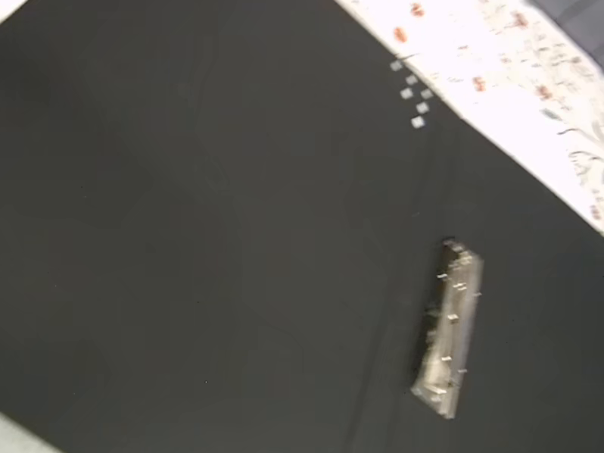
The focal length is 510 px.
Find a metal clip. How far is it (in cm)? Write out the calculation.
Location: (446, 345)
Edges: (432, 408), (466, 248)
Apparent span = sqrt((466 - 432)^2 + (408 - 248)^2) = 164 px
True span ≈ 9.8 cm
Distance = focal length * true span / apparent span = 510 * 9.8 / 164 = 30.5 cm
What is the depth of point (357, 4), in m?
0.37
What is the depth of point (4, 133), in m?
0.21
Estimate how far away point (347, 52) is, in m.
0.34
